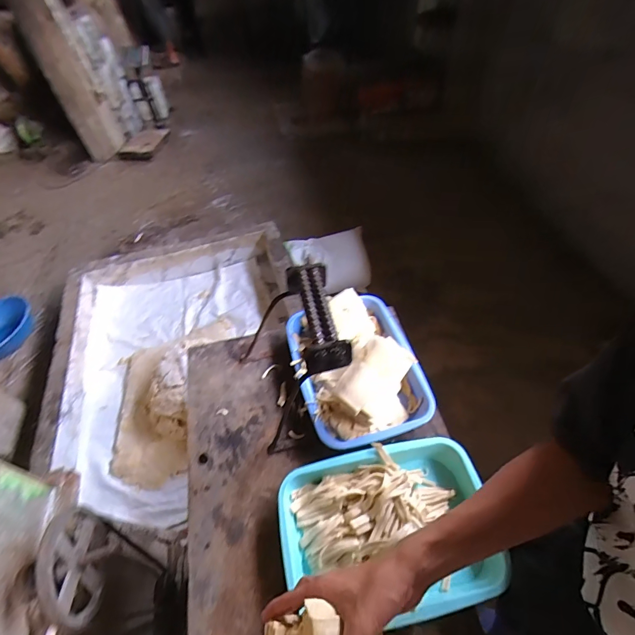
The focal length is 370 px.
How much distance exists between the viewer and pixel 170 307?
2062 millimetres

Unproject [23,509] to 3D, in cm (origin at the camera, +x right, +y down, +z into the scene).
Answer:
(-57.7, 37.8, 72.8)

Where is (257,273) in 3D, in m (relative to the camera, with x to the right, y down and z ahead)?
(-0.360, -0.262, 2.222)

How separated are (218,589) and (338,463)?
25.3 cm

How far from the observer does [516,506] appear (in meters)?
0.38

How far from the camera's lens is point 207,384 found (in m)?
0.77

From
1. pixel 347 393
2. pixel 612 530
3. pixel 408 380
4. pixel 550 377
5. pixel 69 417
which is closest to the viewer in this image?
pixel 612 530

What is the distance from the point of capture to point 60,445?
1.43 meters

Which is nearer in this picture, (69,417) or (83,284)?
(69,417)

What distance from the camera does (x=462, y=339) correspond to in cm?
187.0

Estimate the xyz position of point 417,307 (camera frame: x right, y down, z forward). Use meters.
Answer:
(0.518, -0.050, 1.928)

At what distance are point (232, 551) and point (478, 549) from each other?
1.270 feet

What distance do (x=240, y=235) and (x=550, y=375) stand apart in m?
1.74

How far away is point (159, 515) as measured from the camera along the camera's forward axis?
1.36m

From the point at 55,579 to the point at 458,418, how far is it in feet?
5.42

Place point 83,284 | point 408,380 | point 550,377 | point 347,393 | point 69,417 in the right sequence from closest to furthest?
point 347,393, point 408,380, point 69,417, point 550,377, point 83,284

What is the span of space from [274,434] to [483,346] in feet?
4.86

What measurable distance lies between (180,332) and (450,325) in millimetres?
1403

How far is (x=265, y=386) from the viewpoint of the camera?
0.76 m

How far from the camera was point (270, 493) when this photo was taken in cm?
63.6

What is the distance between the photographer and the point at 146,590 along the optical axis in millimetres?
967

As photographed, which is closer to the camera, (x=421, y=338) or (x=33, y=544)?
(x=33, y=544)

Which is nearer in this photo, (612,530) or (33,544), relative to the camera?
(612,530)
